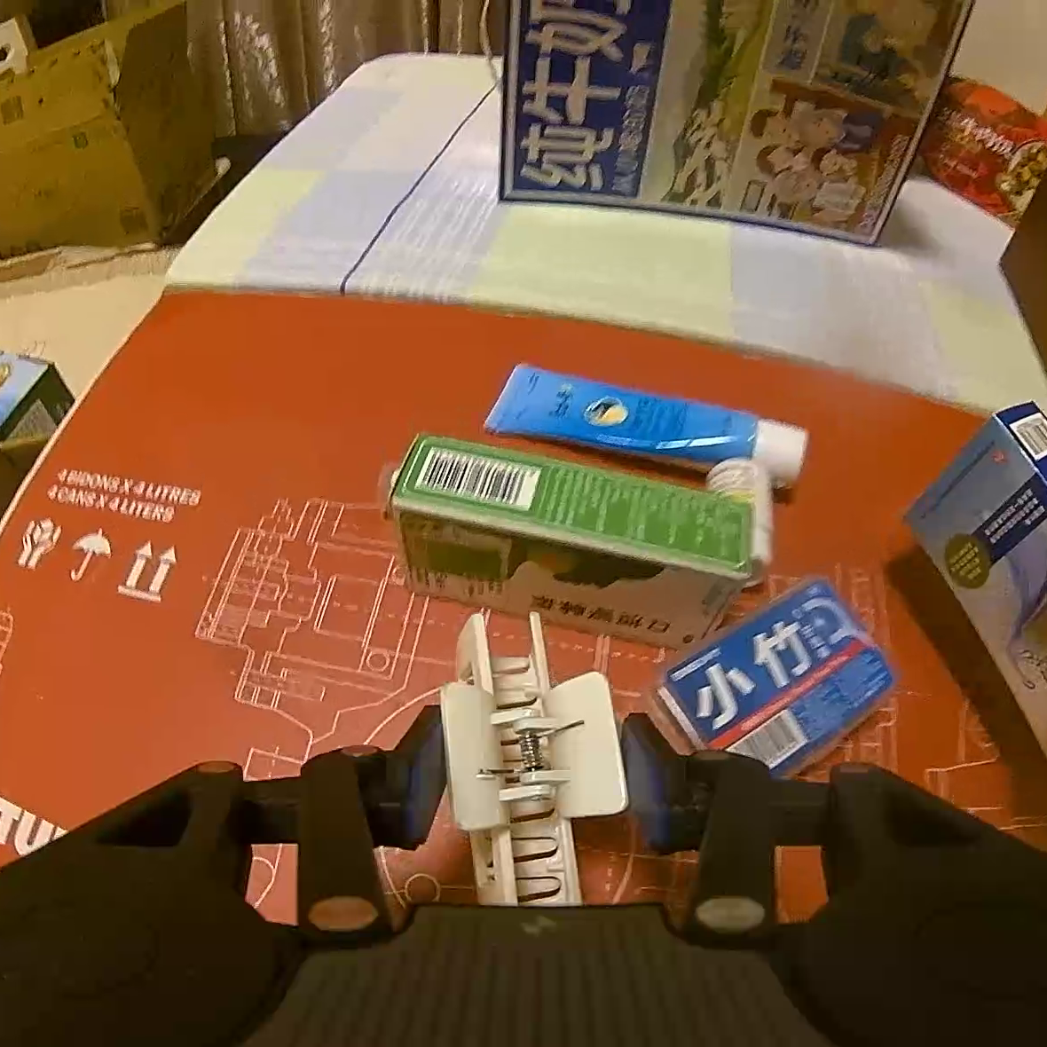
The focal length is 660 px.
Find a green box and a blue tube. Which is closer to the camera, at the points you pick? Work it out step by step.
Green box: at (602, 550), depth ≈ 20.0 cm
Blue tube: at (554, 406), depth ≈ 29.7 cm
Comparison: 20.0 < 29.7
Closer to the camera: green box
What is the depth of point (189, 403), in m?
0.29
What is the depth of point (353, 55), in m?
1.18
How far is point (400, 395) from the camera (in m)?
0.30
